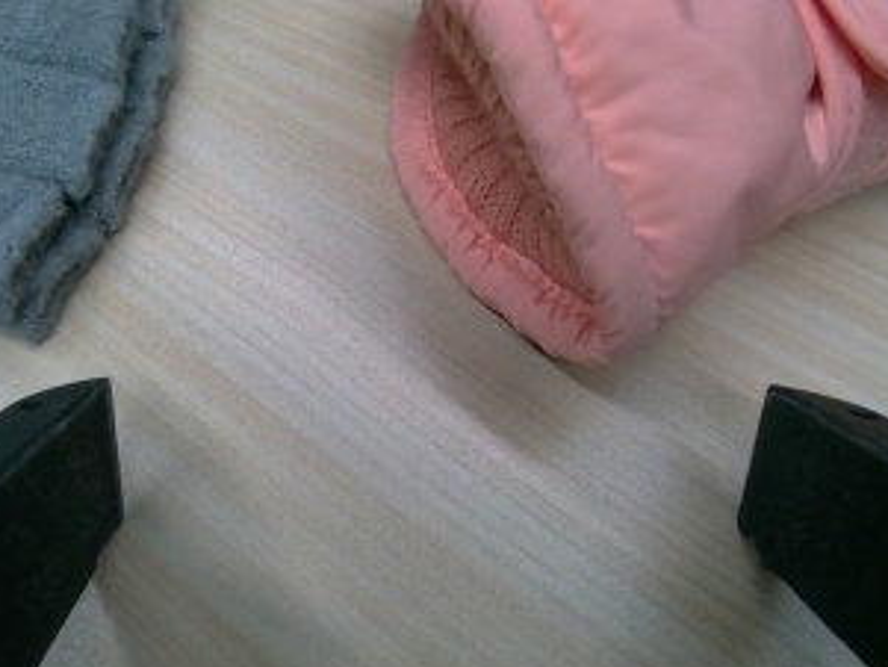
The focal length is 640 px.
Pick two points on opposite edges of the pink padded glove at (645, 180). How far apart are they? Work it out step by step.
Physical size ≈ 8.0 cm
Edge pixels: (402, 180), (883, 180)
Size in pixels = 883 - 402 = 481 px
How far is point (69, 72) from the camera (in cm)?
12.5
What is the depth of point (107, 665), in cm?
8.9
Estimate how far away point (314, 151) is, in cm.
13.0
